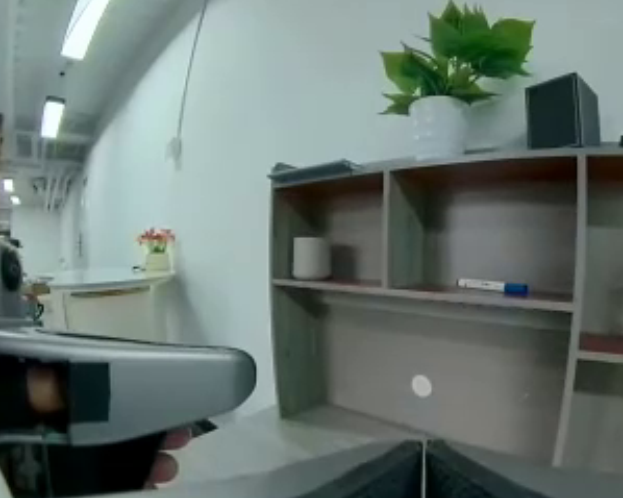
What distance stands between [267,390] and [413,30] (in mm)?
1112

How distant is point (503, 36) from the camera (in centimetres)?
36.8

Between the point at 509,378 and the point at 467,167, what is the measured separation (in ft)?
1.285

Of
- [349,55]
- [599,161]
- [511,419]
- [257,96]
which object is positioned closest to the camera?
[599,161]

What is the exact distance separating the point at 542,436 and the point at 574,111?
22.18 inches

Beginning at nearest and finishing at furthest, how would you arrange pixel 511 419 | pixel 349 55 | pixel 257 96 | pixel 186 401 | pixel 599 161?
pixel 186 401 → pixel 599 161 → pixel 511 419 → pixel 349 55 → pixel 257 96

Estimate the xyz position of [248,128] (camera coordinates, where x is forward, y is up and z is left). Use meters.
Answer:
(1.115, 0.411, 0.226)

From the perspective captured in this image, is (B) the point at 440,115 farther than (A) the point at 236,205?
No

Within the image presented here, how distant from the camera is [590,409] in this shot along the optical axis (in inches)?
13.51

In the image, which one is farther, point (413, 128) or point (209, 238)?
point (209, 238)

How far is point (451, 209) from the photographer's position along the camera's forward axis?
56.7cm

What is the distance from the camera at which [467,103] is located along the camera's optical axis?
46.4 cm

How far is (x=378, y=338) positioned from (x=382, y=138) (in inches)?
17.97

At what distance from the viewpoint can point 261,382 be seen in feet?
3.428

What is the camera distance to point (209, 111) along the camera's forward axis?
1367mm

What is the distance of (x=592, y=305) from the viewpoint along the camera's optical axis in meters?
0.365

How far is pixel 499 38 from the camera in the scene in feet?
1.209

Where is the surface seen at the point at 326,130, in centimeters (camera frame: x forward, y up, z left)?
(83.3, 31.2, -2.8)

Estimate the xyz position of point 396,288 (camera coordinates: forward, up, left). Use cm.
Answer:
(51.8, -6.7, -14.2)

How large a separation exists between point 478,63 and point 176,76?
182.3 centimetres

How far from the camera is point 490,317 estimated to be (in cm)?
48.5

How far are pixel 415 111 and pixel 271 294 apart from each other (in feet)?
1.591

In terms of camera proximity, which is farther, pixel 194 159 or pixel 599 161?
pixel 194 159
